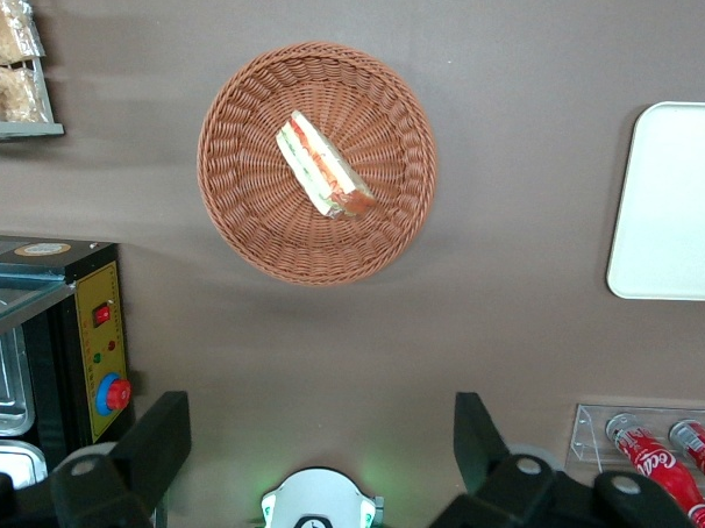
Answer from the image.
**Can you tell how far the sandwich is from the camera?**
around 50.3 cm

**In which direction and by how much should the end effector translate sideways to align with the sandwich?**
left by 2.6 cm

**Please tell me how far I should go up or down in the gripper frame to center on the sandwich.**
up by 9.4 cm

